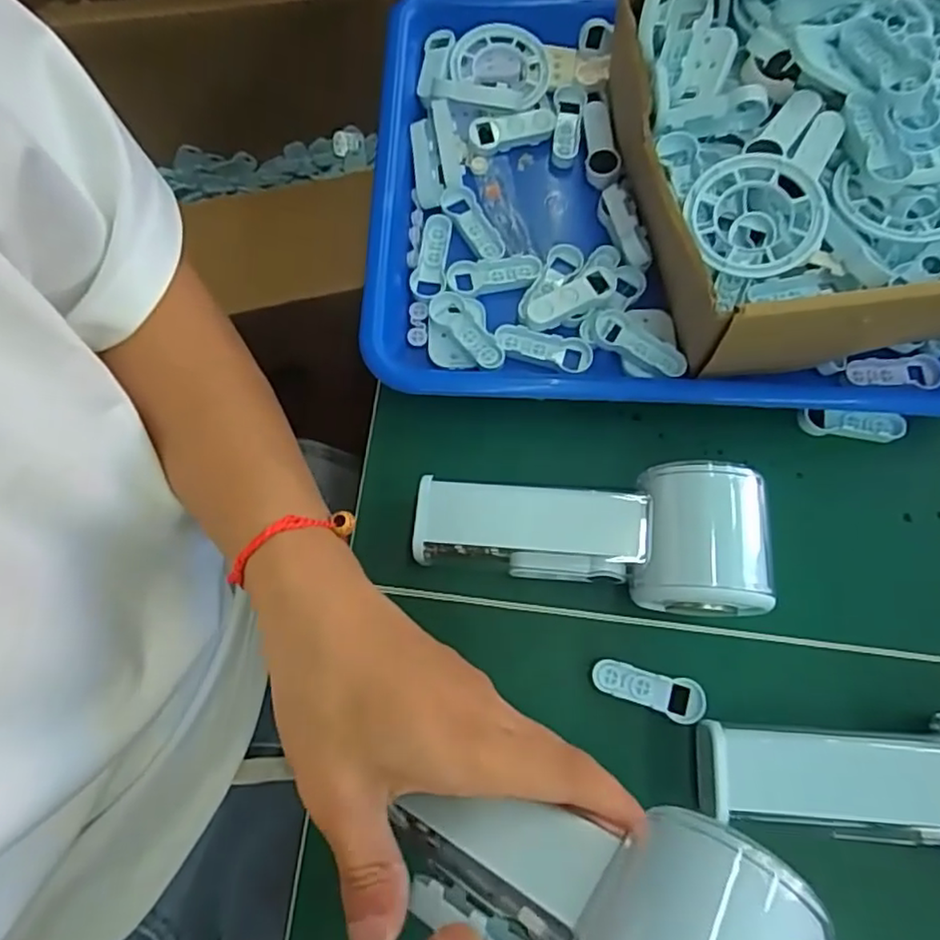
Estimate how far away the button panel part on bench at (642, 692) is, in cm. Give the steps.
Edge pixels: (593, 664), (706, 710)
Actual span ≈ 5.5 cm
Apparent span = √((706 − 593)² + (710 − 664)²) = 122 px
Focal length ≈ 640 px
Depth = focal length × actual span / apparent span = 640 × 5.5 / 122 = 28.9 cm
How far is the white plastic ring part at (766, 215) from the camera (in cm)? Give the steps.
Edge pixels: (683, 213), (829, 213)
Actual span ≈ 6.2 cm
Apparent span = 829 − 683 = 146 px
Depth = focal length × actual span / apparent span = 640 × 6.2 / 146 = 27.2 cm
